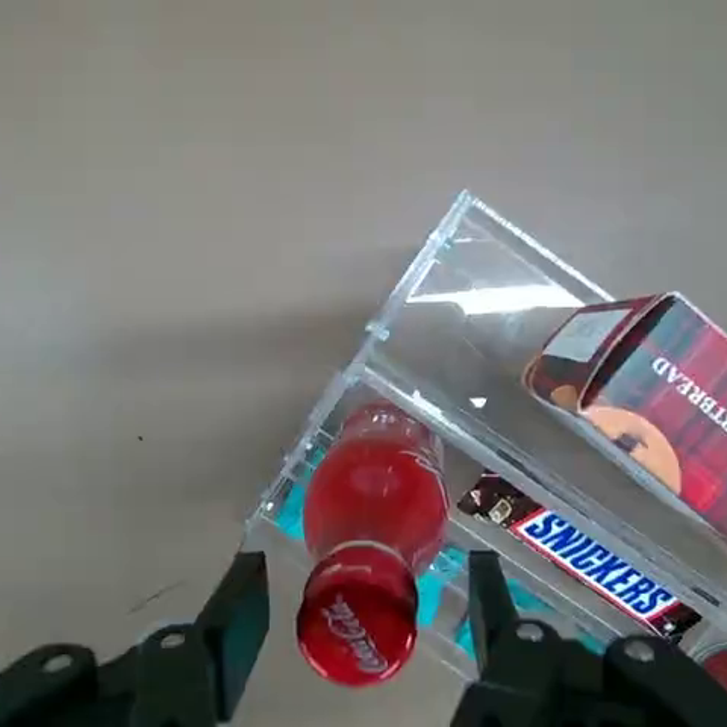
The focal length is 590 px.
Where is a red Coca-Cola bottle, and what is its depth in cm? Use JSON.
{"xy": [376, 506], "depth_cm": 17.2}
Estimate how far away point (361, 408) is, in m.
0.252
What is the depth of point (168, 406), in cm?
39.2
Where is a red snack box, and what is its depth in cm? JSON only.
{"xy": [641, 367], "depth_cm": 15.1}
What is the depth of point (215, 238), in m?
0.380
